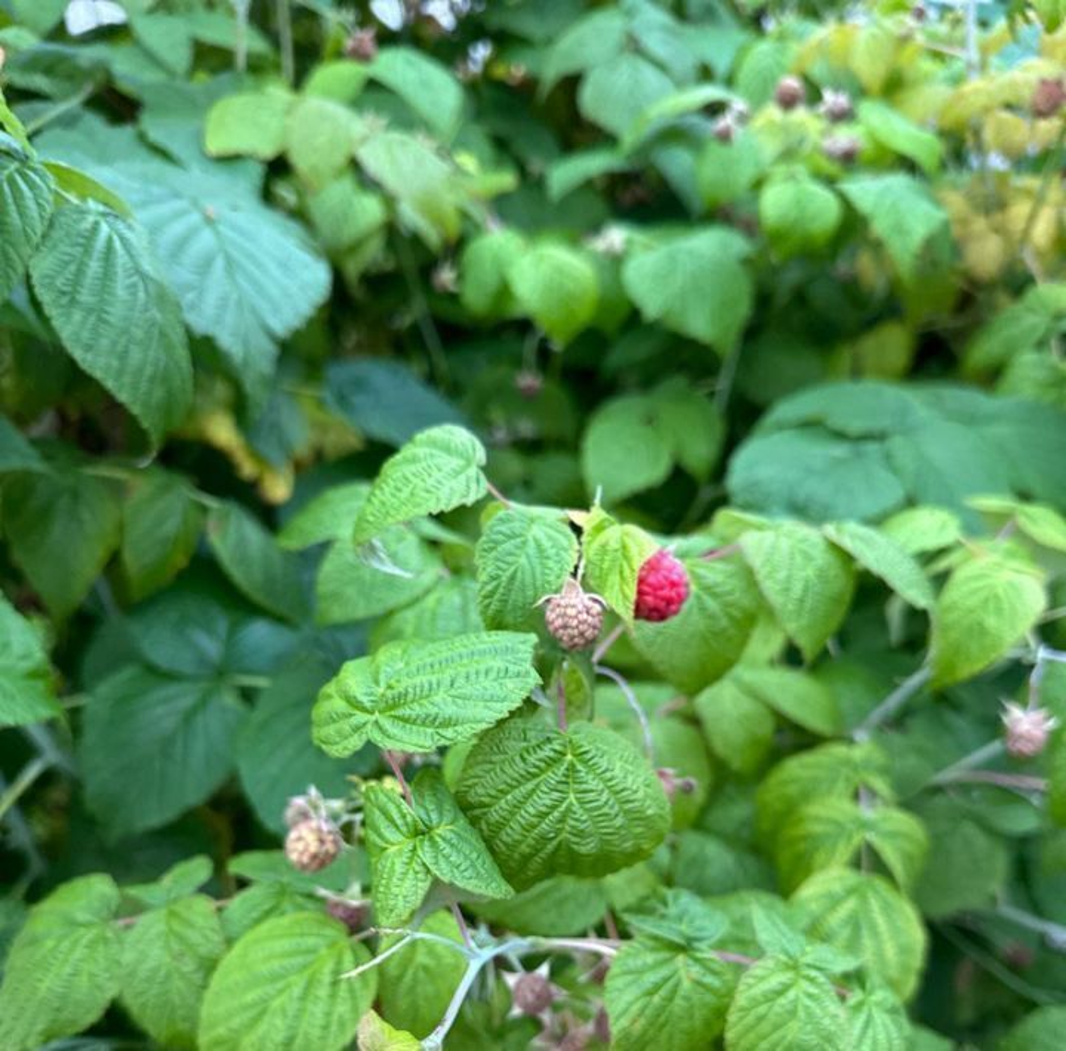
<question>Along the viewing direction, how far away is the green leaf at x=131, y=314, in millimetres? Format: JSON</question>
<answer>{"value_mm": 440}</answer>
